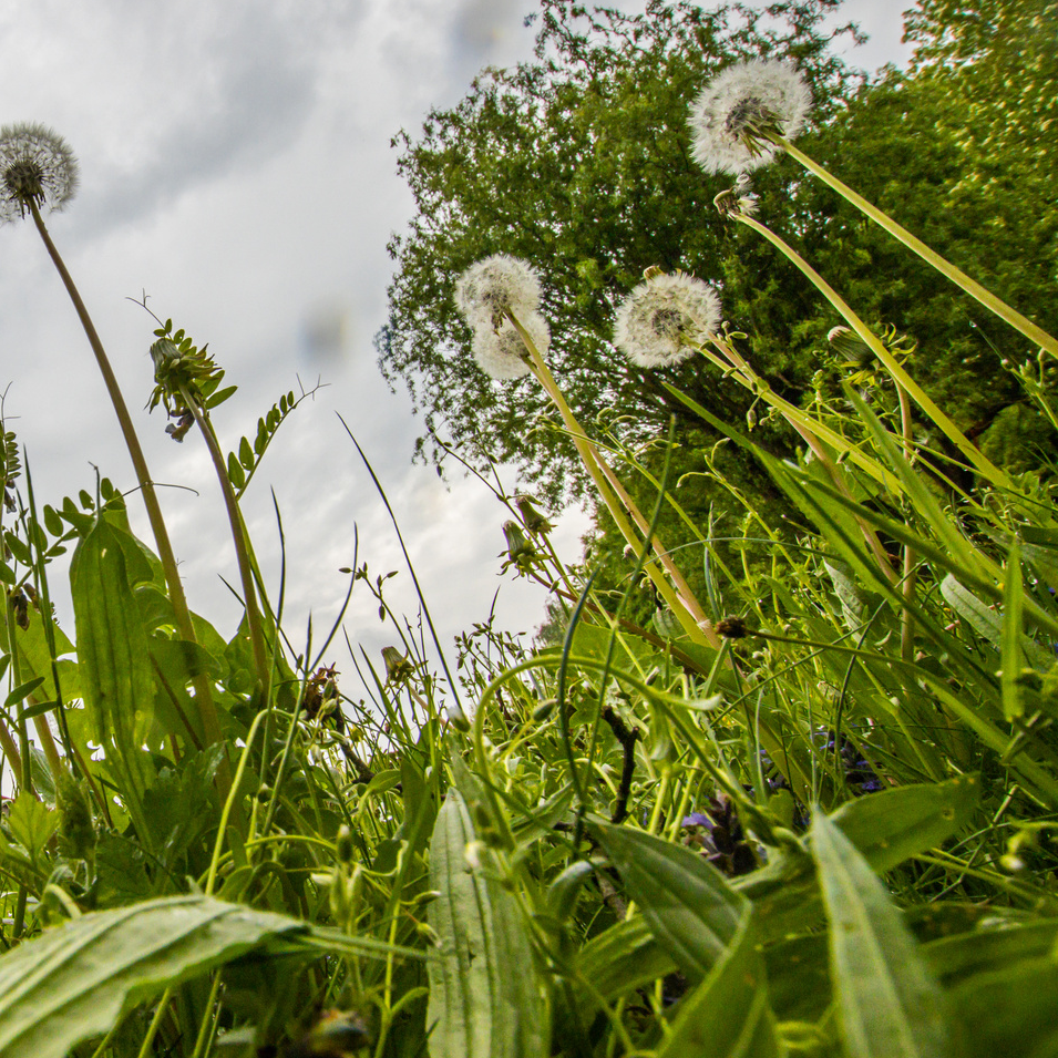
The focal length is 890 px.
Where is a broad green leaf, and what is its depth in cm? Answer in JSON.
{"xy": [872, 836], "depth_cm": 22.1}
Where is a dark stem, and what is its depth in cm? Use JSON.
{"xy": [143, 476], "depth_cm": 38.0}
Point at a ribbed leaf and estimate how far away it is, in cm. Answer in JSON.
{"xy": [113, 656], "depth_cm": 32.9}
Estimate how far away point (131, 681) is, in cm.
33.3
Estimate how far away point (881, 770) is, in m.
0.383
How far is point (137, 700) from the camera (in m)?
0.337
